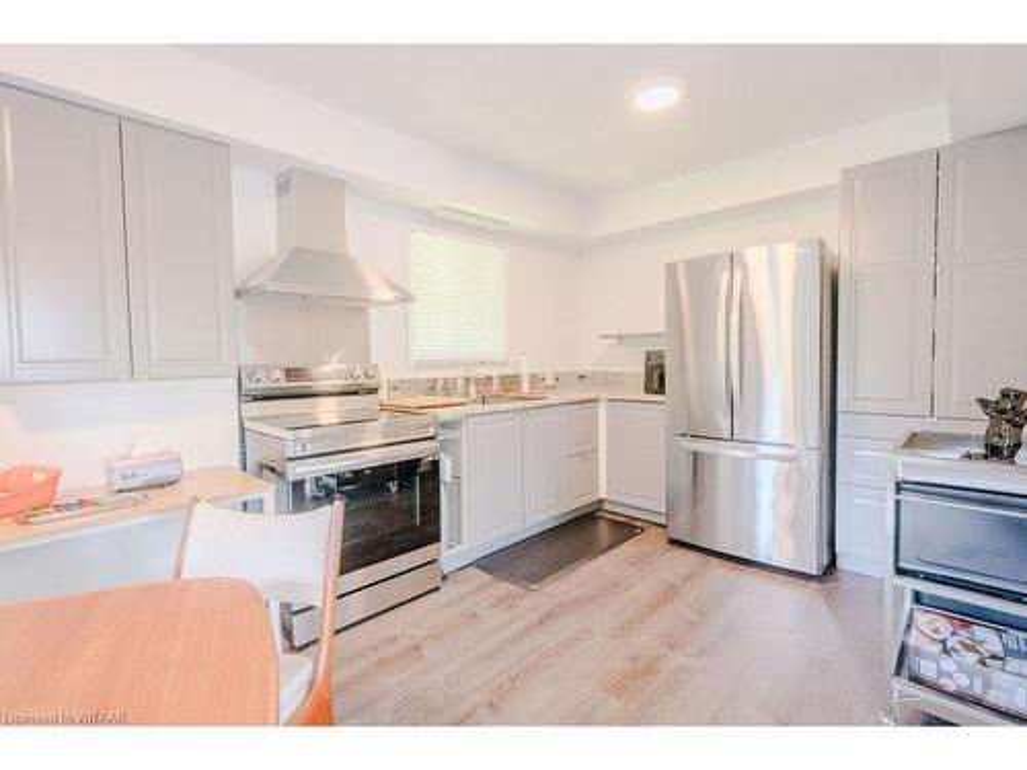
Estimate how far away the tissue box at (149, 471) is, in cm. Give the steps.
Edge pixels: (106, 476), (183, 467)
Actual size ~ 29.9 cm
Size in the image = sqrt((183 - 106)**2 + (476 - 467)**2) = 78 px
Focal length ~ 520 px
Distance = focal length * actual size / size in the image = 520 * 29.9 / 78 = 199.3 cm
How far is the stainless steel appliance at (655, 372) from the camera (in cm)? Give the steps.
Edge pixels: (654, 349), (654, 395)
Actual size ~ 32.2 cm
Size in the image = 395 - 349 = 46 px
Distance = focal length * actual size / size in the image = 520 * 32.2 / 46 = 364.0 cm
